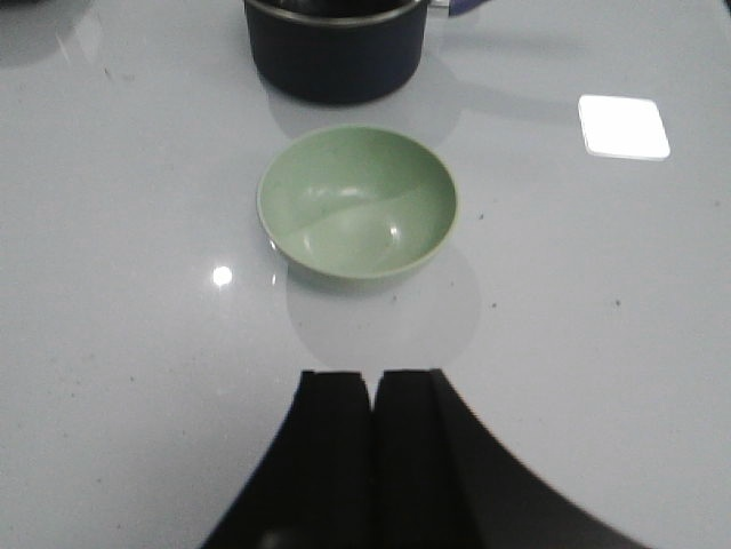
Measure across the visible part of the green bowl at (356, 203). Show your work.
True size: about 13.3 cm
Edges: (257, 203), (456, 203)
Size in pixels = 456 - 257 = 199 px
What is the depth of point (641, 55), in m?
0.542
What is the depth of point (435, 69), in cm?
53.0
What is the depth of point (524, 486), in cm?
7.6
